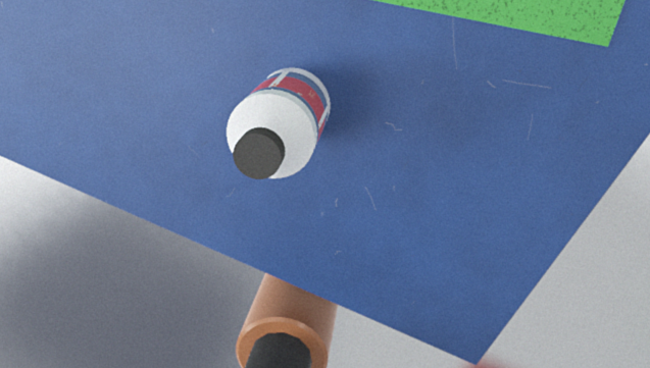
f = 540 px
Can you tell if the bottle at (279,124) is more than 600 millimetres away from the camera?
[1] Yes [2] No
2
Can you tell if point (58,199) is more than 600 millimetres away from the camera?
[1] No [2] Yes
2
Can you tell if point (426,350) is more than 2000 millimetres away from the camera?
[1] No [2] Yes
1
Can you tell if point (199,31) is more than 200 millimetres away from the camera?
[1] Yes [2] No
1
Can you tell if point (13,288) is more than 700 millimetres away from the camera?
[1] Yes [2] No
1
